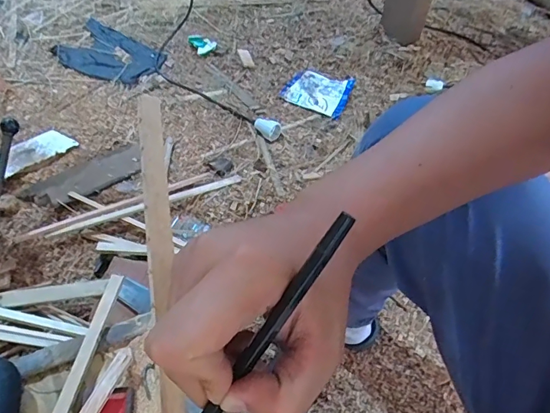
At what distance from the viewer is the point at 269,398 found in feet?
0.586

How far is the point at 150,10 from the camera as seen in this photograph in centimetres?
143.1

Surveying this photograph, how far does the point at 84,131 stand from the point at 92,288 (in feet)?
1.611

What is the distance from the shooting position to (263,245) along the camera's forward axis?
7.38 inches

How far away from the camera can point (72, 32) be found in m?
1.368

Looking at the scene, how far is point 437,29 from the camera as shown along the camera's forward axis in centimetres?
134.5

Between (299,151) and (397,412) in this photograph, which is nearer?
(397,412)

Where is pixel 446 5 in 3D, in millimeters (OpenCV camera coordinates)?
(542, -633, 1416)

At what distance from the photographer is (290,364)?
0.618 feet

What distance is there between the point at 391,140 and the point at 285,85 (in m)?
0.996

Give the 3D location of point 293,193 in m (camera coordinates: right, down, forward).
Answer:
(0.044, -0.029, 1.011)

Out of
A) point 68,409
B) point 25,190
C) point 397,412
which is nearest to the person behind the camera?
point 68,409

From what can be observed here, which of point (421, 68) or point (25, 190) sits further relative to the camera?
point (421, 68)

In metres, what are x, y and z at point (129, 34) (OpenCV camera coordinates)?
(-0.439, -0.518, 1.370)

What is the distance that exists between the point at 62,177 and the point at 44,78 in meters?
0.410

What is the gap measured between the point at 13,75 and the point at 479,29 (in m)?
1.341

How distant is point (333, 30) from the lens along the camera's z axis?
1.369m

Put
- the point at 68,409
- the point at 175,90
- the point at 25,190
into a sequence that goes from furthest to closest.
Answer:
the point at 175,90
the point at 25,190
the point at 68,409

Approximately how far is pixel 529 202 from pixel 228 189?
0.722 metres

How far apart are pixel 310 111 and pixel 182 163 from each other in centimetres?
36.7

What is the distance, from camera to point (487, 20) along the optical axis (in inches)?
53.05

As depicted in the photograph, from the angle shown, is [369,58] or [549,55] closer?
[549,55]

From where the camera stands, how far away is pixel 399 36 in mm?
1273
